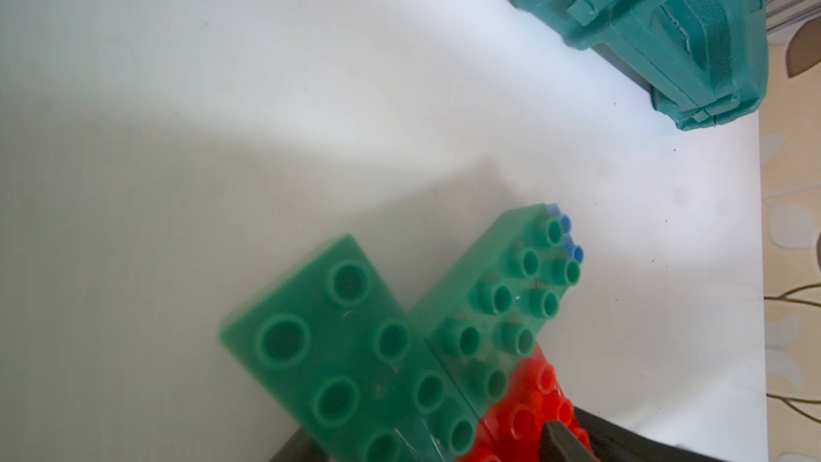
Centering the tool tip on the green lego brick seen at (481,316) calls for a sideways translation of 1.4 centimeters right.
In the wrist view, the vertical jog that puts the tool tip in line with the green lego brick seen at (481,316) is 3.2 centimeters up.
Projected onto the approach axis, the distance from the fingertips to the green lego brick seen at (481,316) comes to 1.4 centimeters.
